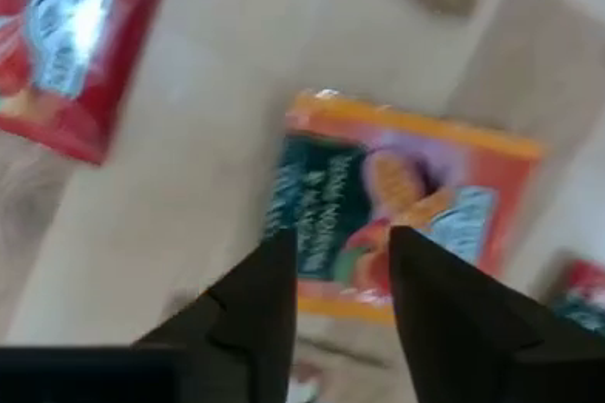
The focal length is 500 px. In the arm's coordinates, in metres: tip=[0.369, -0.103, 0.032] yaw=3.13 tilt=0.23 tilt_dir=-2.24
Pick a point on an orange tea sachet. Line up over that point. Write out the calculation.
Orange tea sachet: pixel (405, 210)
Spot straight below the gripper: (317, 209)
Gap right in the image ≈ 0.027 m
Gap up in the image ≈ -0.001 m
Image right, in the arm's axes = (cos(yaw), sin(yaw)) = (cos(3.13), sin(3.13)) = (-1.000, 0.012)
Image up, in the arm's axes = (-sin(yaw), cos(yaw)) = (-0.012, -1.000)
Move = gap right × image right + gap up × image up = 0.027 × (-1.000, 0.012) + (-0.001) × (-0.012, -1.000) = (-0.027, 0.001) m
Goal = tip + move = (0.369, -0.103) + (-0.027, 0.001) = (0.342, -0.102) m
Distance to move = √((-0.027)² + 0.001²) = 0.027 m
Already lined up (within 0.02 m)? 0.027 ≥ 0.02, so no
